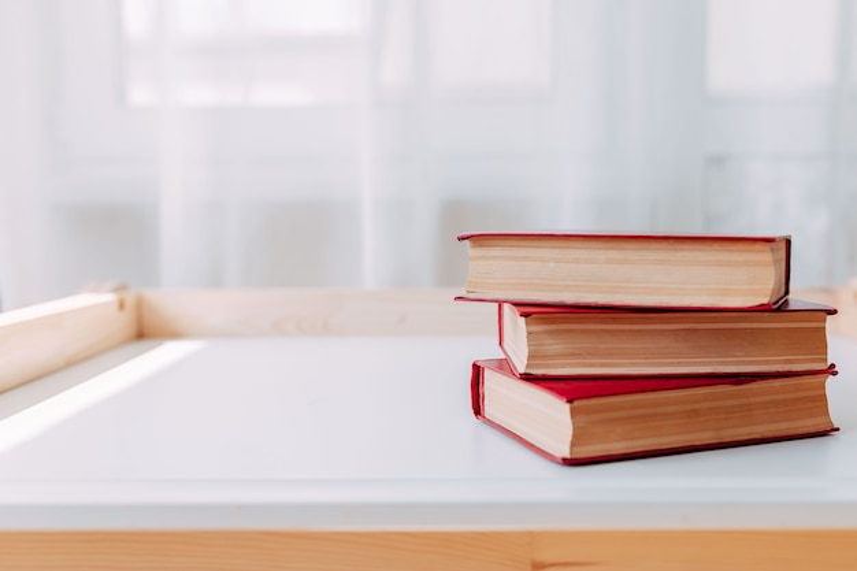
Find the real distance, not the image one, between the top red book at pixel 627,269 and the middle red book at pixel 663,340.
The top red book at pixel 627,269 and the middle red book at pixel 663,340 are 4.2 centimeters apart.
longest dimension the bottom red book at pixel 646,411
Measured along its longest side, the bottom red book at pixel 646,411 is about 18.2 centimeters.
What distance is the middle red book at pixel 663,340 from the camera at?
Relative to the camera, the middle red book at pixel 663,340 sits at a depth of 65.1 centimeters.
